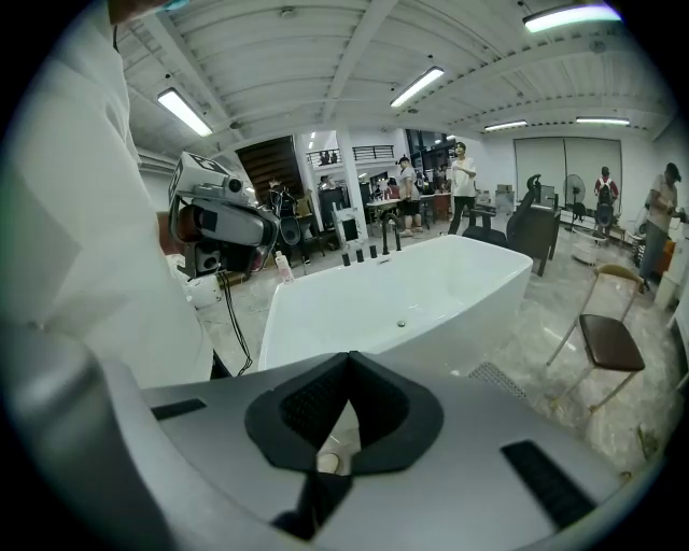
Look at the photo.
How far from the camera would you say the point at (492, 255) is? 34.6 in
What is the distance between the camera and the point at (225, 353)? 54.9 in
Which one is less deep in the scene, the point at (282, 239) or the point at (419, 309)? the point at (419, 309)
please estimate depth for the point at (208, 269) 6.4 in
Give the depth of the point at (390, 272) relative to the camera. 43.5 in
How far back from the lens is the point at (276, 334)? 25.4 in
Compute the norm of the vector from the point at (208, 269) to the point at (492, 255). 53.4 in
